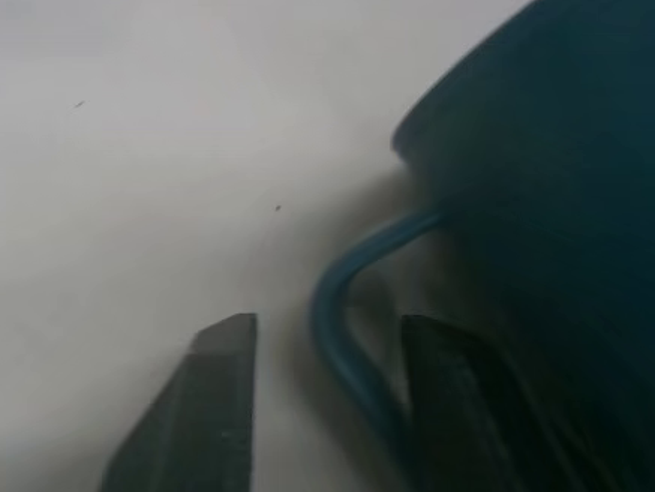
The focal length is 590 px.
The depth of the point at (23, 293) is 9.3 centimeters.
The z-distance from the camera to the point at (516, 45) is 7.6 centimeters.
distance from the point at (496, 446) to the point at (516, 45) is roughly 4.8 centimeters
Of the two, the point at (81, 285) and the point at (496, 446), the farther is the point at (81, 285).
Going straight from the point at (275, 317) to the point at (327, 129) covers 3.7 centimeters.
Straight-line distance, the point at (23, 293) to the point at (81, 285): 0.9 centimeters.
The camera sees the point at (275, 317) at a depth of 10.1 centimeters.
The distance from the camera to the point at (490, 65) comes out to 7.9 centimeters.
